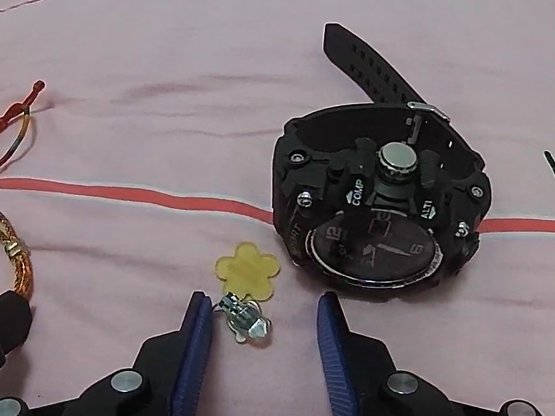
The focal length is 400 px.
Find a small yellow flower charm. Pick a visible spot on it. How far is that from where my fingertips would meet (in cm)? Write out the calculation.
Where the fingertips would meet: at (266, 326), depth ≈ 12.9 cm
Small yellow flower charm: at (247, 272), depth ≈ 12.6 cm
Ahead = object depth - fingertip depth = 12.6 - 12.9 = -0.3 cm
Right of the fingertips ≈ -0.6 cm
Down from the fingertips ≈ -1.9 cm
Straight-line distance = sqrt(ahead^2 + right^2 + down^2) = sqrt((-0.3)^2 + (-0.6)^2 + (-1.9)^2) = 2.0 cm
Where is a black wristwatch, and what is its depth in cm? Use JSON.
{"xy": [382, 196], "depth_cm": 9.2}
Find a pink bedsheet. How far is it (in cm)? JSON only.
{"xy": [171, 25], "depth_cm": 22.8}
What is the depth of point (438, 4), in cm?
22.3
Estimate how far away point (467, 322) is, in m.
0.107
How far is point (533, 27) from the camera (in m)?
0.208
